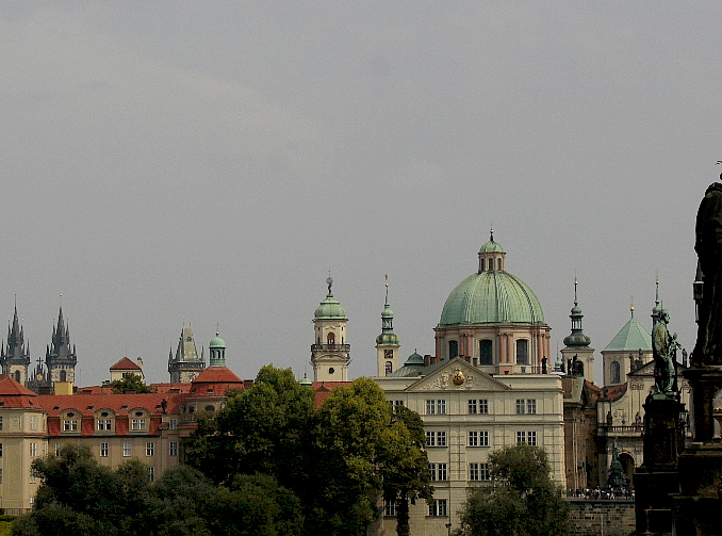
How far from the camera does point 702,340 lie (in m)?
16.0

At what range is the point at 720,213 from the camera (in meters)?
14.9

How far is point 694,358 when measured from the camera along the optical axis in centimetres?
1648

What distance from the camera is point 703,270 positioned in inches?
596

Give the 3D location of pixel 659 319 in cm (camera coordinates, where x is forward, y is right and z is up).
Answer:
(2773, 564, -97)

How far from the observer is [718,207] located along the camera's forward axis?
14.9 m

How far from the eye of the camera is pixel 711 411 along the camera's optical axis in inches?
635

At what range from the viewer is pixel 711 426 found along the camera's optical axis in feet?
52.8

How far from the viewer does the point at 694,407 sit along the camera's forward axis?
16966 millimetres

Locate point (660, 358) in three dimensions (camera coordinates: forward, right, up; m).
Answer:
(26.08, 5.33, -1.61)

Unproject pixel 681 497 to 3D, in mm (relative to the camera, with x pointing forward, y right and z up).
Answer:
(12769, 2790, -1998)

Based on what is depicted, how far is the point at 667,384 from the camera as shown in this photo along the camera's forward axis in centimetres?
2538
